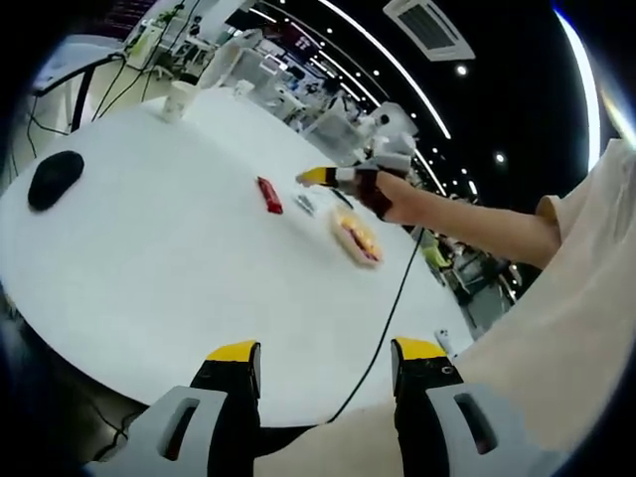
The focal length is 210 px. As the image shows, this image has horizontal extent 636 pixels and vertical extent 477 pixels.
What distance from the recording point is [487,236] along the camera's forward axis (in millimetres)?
273

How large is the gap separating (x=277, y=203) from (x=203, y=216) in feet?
0.55

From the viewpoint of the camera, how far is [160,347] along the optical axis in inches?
5.17

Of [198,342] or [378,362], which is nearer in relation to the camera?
[198,342]

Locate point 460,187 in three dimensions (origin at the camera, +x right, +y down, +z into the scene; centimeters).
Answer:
(367.4, -147.2, 460.9)

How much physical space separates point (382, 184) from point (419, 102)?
5.30m

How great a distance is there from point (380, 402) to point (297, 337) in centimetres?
19.6

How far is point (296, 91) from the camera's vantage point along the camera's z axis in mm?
4794

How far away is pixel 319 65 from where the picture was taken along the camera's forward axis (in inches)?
173.14

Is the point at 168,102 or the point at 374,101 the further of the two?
the point at 374,101

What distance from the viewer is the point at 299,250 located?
1.276 feet

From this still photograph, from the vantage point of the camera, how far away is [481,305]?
4.38m

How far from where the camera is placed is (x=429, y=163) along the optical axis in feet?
15.71

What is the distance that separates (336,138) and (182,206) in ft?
5.69

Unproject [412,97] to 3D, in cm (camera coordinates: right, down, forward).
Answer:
(219.0, -350.6, 388.1)

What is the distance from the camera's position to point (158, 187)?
0.741ft

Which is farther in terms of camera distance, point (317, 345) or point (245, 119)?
point (245, 119)

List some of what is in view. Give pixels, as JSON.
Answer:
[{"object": "pale short sleeve", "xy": [586, 238]}]
